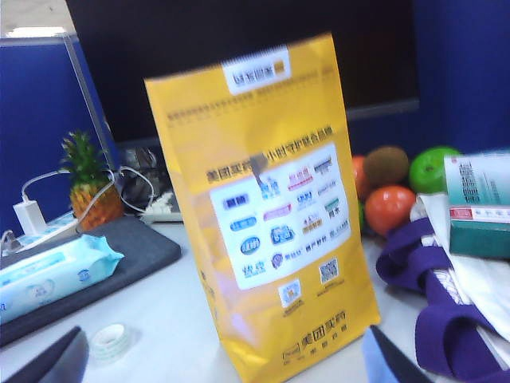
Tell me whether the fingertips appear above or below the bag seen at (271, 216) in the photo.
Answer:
below
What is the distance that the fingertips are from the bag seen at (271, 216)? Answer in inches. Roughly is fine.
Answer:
7
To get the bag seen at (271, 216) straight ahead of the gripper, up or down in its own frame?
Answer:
down
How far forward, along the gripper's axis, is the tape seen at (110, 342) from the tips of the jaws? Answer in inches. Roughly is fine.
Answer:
8
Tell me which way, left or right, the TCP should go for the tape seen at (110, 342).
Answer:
left
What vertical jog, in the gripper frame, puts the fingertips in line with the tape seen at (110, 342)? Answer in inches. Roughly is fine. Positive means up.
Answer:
-12
